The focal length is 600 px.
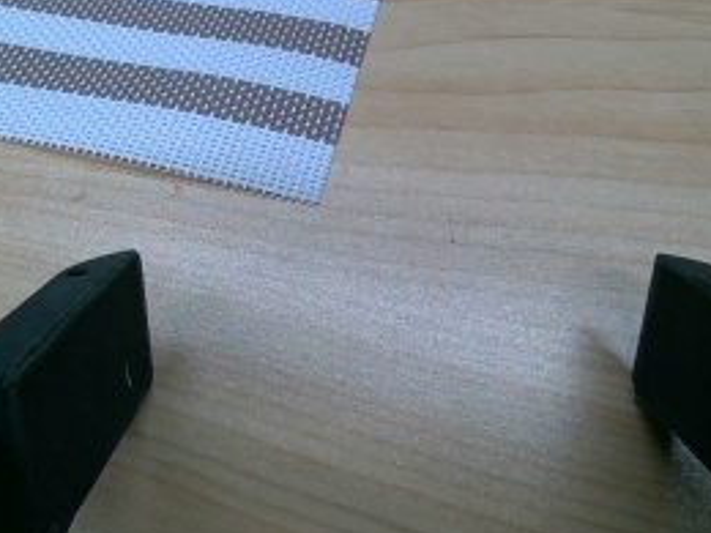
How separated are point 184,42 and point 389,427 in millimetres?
97

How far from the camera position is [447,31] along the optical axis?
138 millimetres

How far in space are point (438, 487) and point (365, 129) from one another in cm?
7.1

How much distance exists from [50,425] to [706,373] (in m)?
0.076

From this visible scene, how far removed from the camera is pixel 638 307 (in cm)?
10.8

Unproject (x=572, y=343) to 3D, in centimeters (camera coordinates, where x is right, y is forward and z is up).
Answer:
(3.8, 10.5, -1.3)

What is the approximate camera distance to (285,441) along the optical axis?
9.6cm

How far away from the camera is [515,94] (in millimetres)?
130

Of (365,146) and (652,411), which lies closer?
(652,411)

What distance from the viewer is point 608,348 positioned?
104mm

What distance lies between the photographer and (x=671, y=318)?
0.081 m

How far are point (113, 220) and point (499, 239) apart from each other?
0.243ft

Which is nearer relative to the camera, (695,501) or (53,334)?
(53,334)

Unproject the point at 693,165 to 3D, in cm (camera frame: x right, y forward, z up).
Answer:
(6.9, 12.2, 2.1)

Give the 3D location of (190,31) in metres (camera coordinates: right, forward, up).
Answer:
(-0.039, 0.135, 0.055)

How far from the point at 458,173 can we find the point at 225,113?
0.051m

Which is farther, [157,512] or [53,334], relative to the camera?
[157,512]

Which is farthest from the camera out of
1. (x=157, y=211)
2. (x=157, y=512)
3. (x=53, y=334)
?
(x=157, y=211)

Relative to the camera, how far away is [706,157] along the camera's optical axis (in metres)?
0.123

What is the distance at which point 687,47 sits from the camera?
0.451 ft

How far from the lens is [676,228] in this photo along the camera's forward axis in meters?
0.116

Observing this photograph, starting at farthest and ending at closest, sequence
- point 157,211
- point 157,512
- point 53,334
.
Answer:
point 157,211, point 157,512, point 53,334

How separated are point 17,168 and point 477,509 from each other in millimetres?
108
